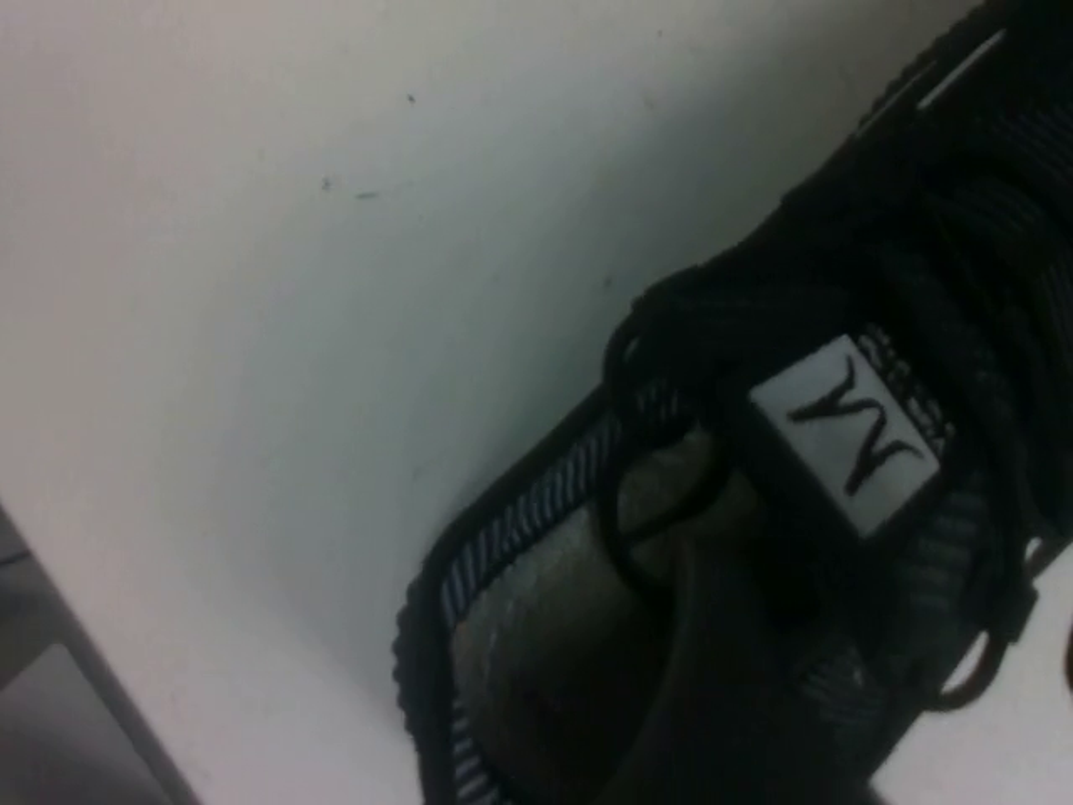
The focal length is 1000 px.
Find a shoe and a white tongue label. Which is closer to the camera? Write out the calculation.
Shoe: pixel (713, 596), depth ≈ 10.0 cm
White tongue label: pixel (829, 403), depth ≈ 15.9 cm
Compare the depths: 10.0 < 15.9
Closer: shoe
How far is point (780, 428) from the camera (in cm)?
15.6
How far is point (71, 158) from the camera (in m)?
0.285
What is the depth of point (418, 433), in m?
0.269
